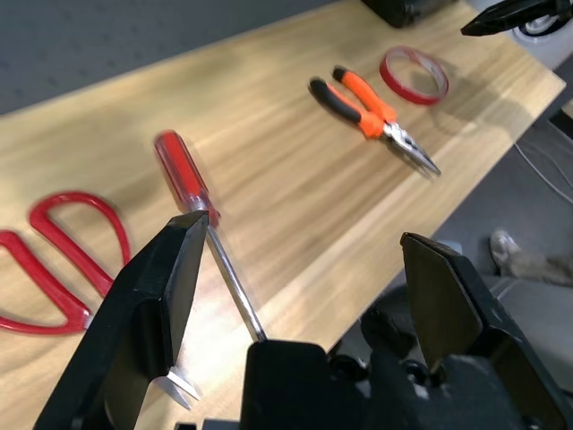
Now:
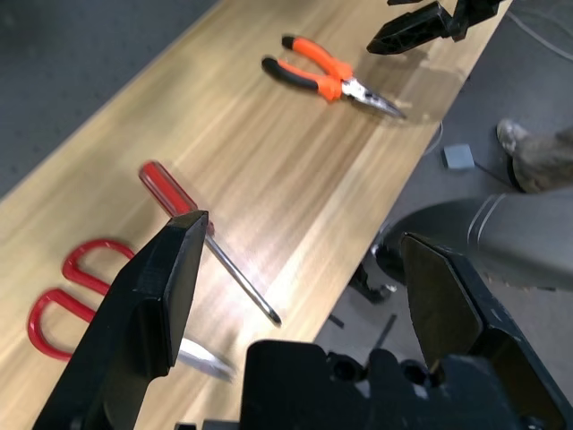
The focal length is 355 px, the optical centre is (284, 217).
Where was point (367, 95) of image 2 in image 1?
[407, 142]
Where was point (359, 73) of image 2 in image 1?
[401, 122]
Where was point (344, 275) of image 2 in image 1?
[348, 314]
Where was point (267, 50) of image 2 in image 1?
[318, 73]
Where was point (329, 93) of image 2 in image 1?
[369, 129]
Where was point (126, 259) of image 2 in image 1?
[110, 227]
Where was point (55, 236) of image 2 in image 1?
[35, 177]
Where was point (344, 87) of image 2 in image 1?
[386, 127]
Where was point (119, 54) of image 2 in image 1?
[176, 23]
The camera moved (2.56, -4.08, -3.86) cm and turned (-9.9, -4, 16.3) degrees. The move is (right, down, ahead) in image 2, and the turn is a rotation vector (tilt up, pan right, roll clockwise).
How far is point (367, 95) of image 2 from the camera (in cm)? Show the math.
Same point in image 1: (407, 142)
Lens distortion: small
With the camera's turn undone = (407, 142) rotated by (9.9, 4, -16.3) degrees = (406, 34)
Shift in y = 34 - 95 = -61 px
Pixels from centre = 34 - 217 = -183 px
Depth = (focal length × move down - pixels from centre × move ahead) / shift = (355 × (-4.08) - (-183) × (-3.86)) / (-61) = (-1448.4 - 706.38) / (-61) = -2154.78 / (-61) = 35.3 cm
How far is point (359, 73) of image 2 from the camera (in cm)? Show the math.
Same point in image 1: (401, 122)
Lens distortion: small
With the camera's turn undone = (401, 122) rotated by (9.9, 4, -16.3) degrees = (395, 13)
Shift in y = 13 - 73 = -60 px
Pixels from centre = 13 - 217 = -204 px
Depth = (focal length × move down - pixels from centre × move ahead) / shift = (355 × (-4.08) - (-204) × (-3.86)) / (-60) = (-1448.4 - 787.44) / (-60) = -2235.84 / (-60) = 37.3 cm
